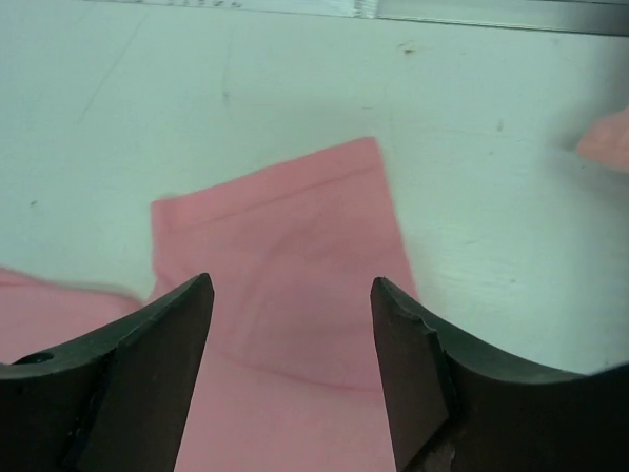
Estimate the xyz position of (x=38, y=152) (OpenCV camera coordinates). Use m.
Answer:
(-0.216, -0.066, 0.317)

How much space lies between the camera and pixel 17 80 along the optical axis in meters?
0.325

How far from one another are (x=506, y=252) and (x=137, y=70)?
297mm

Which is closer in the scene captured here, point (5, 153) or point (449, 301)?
point (449, 301)

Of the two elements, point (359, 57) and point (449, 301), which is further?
point (359, 57)

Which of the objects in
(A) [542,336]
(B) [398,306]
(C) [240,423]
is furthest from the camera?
(C) [240,423]

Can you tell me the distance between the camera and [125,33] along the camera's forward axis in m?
0.316

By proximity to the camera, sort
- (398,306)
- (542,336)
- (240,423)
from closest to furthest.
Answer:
1. (398,306)
2. (542,336)
3. (240,423)

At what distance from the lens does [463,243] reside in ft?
0.891

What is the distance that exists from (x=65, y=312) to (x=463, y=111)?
0.321 meters

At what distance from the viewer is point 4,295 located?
312 millimetres

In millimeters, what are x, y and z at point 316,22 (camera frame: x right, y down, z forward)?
(1, -153, 296)

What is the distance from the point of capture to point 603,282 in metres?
0.259

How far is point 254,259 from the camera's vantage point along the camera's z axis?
28.9 cm

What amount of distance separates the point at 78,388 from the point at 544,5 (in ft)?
1.175

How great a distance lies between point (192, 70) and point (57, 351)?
0.273m

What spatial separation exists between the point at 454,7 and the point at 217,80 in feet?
0.591

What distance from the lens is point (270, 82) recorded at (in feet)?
0.977

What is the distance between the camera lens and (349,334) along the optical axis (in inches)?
10.89

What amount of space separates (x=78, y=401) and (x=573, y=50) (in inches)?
12.97

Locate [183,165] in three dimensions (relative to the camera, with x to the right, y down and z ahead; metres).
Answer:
(-0.096, -0.051, 0.301)

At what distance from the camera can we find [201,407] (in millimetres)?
286

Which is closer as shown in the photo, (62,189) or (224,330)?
(224,330)
